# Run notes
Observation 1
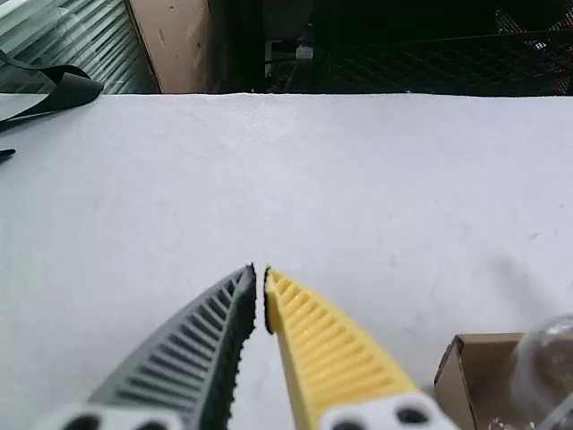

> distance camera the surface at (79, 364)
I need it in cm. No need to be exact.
The surface at (79, 364) sits 25 cm from the camera.
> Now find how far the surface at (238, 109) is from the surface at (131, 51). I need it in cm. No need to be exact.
The estimated distance from the surface at (238, 109) to the surface at (131, 51) is 73 cm.
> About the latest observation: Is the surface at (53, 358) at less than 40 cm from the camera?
yes
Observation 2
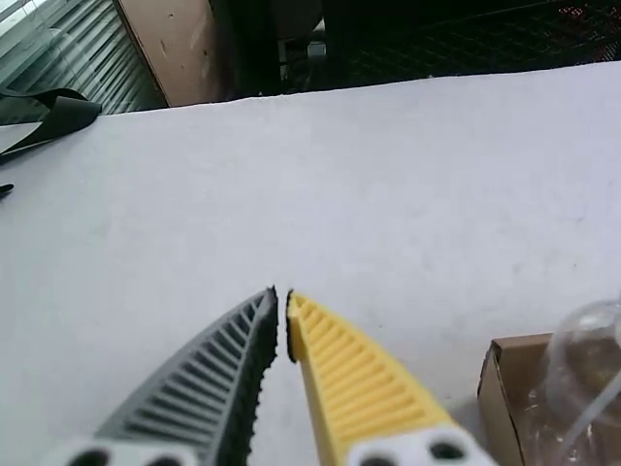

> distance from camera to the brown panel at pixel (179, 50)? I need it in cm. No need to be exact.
The distance from the camera to the brown panel at pixel (179, 50) is 113 cm.
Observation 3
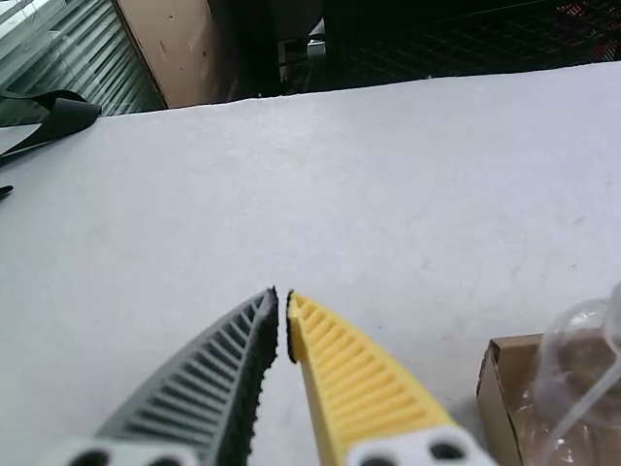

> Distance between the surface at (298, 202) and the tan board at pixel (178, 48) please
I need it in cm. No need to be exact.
Going straight from the surface at (298, 202) to the tan board at pixel (178, 48) covers 98 cm.
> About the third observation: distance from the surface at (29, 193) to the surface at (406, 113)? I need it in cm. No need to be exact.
The distance from the surface at (29, 193) to the surface at (406, 113) is 37 cm.
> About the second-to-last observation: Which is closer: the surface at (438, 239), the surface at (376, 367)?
Between the surface at (376, 367) and the surface at (438, 239), the nearer to the camera turns out to be the surface at (376, 367).
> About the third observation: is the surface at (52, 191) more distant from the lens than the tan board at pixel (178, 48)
no
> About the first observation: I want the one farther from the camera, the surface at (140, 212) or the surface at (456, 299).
Depth comparison of the surface at (140, 212) and the surface at (456, 299): the farther is the surface at (140, 212).
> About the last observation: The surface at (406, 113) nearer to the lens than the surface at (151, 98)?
yes
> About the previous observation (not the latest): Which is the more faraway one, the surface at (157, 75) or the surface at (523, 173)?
Out of the surface at (157, 75) and the surface at (523, 173), the one further from the camera is the surface at (157, 75).
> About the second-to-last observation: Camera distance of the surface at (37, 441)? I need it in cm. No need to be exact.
The surface at (37, 441) lies at roughly 24 cm from the camera.
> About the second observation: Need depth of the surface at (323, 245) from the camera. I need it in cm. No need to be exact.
The z-distance from the camera to the surface at (323, 245) is 30 cm.
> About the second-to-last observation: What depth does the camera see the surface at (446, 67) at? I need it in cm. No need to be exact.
Relative to the camera, the surface at (446, 67) sits at a depth of 67 cm.
